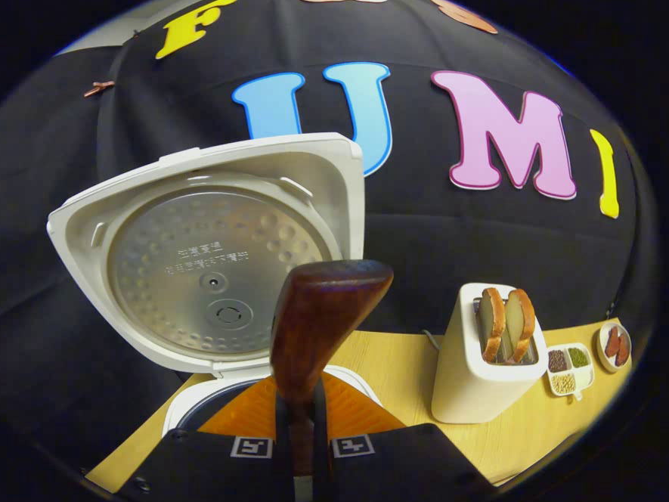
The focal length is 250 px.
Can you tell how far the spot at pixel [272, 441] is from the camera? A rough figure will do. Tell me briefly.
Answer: Somewhere near 6 cm.
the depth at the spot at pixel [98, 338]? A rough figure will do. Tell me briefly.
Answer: Close to 45 cm.
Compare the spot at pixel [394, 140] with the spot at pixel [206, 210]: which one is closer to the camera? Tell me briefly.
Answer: The spot at pixel [206, 210] is nearer.
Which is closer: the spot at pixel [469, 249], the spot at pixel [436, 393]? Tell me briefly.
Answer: Going with the spot at pixel [436, 393].
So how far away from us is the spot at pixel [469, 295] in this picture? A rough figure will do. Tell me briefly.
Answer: That's 32 cm.
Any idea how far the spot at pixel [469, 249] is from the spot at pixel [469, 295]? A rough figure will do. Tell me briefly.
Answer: roughly 20 cm
